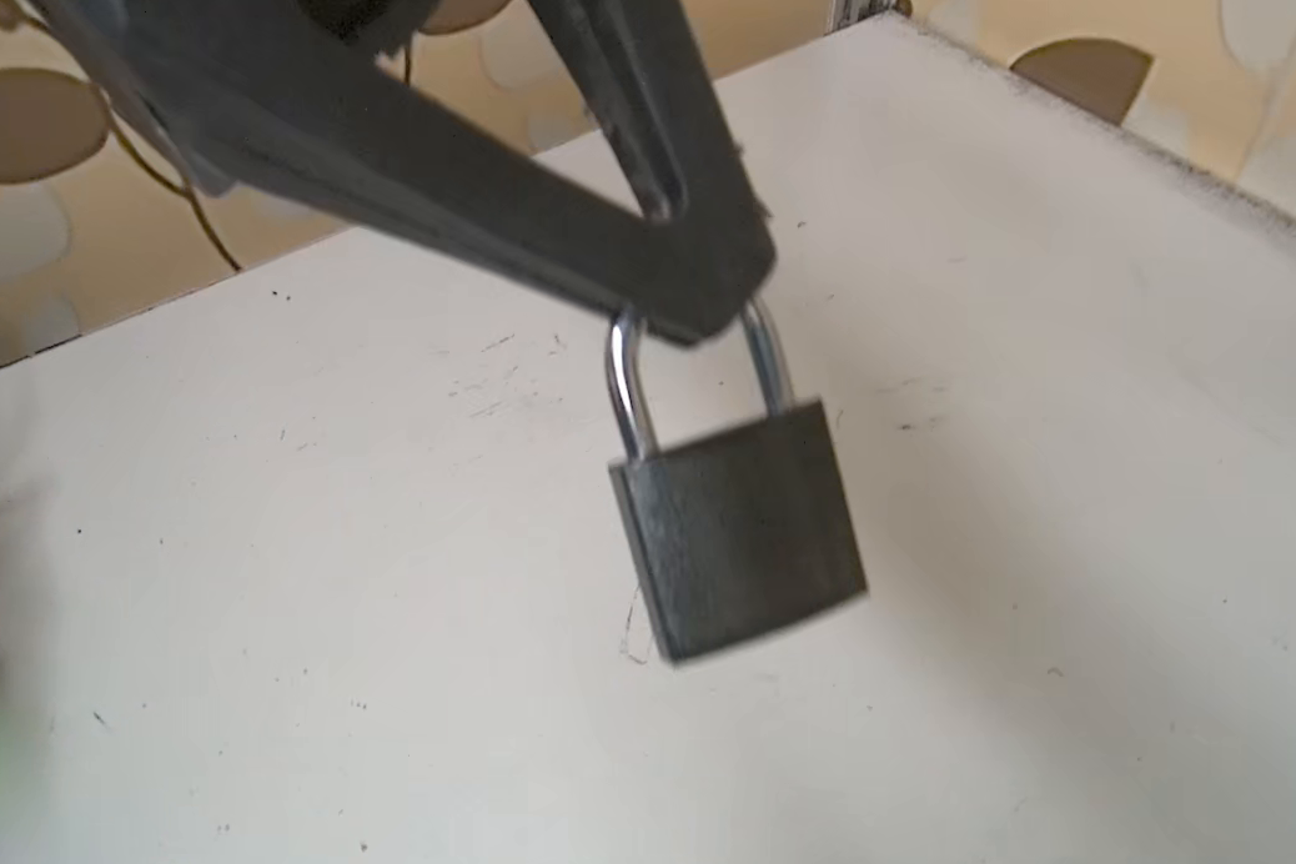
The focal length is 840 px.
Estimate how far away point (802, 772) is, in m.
0.309
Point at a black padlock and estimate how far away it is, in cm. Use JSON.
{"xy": [734, 537], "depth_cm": 11.5}
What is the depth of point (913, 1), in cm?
67.2
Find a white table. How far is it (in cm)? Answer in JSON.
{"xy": [1188, 596], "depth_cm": 33.9}
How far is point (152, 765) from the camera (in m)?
0.330
